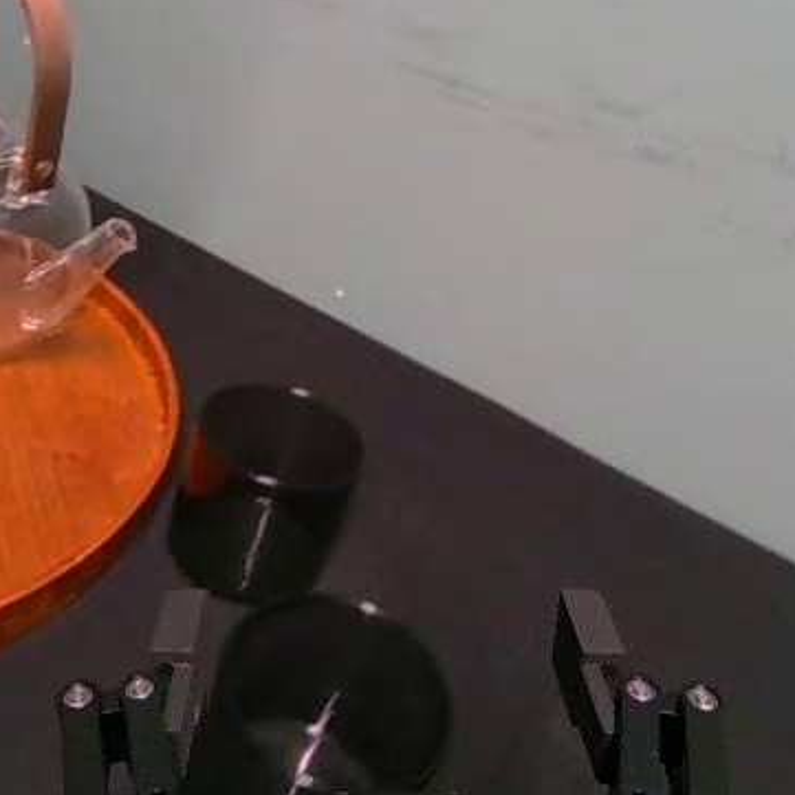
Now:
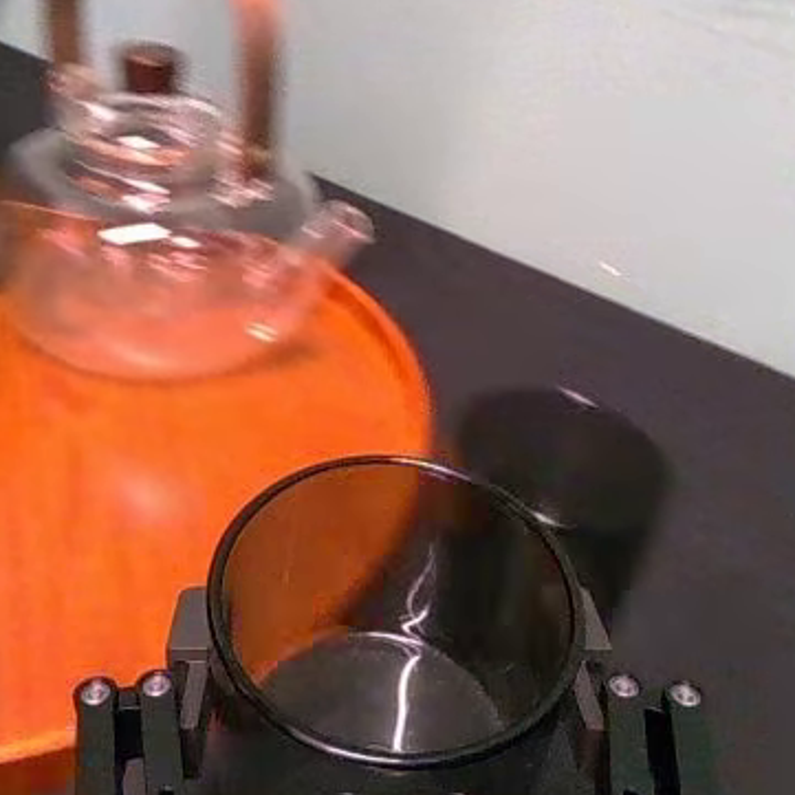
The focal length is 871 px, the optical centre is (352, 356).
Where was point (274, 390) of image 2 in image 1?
[37, 377]
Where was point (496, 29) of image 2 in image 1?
[257, 77]
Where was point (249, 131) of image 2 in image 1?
[35, 145]
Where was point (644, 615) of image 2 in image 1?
[340, 567]
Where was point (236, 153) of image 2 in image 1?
[17, 161]
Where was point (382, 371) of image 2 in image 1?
[137, 366]
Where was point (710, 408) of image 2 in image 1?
[408, 412]
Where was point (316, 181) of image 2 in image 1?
[86, 192]
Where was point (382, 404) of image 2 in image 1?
[136, 394]
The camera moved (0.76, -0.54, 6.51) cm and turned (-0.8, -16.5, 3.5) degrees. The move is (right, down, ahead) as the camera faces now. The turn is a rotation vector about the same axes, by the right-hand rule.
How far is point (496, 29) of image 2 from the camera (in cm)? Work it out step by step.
In image 1: (257, 77)
Lens distortion: small
With the camera's turn undone = (257, 77) rotated by (0.8, 16.5, -3.5) degrees = (492, 60)
Parallax in y = 60 - 29 = 31 px
Pixels from centre = 60 - 356 = -296 px
Depth = (focal length * move down - pixels from centre * move ahead) / parallax = (871 * (-0.54) - (-296) * 6.51) / 31 = (-470.34 - (-1926.96)) / 31 = 1456.62 / 31 = 47.0 cm
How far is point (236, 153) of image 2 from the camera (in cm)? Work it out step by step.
In image 1: (17, 161)
Lens distortion: small
With the camera's turn undone = (17, 161) rotated by (0.8, 16.5, -3.5) degrees = (272, 174)
Parallax in x = 272 - 236 = 36 px
Pixels from centre = 272 - 352 = -80 px
Depth = (focal length * move right - pixels from centre * move ahead) / parallax = (871 * 0.76 - (-80) * 6.51) / 36 = (661.96 - (-520.8)) / 36 = 1182.76 / 36 = 32.9 cm
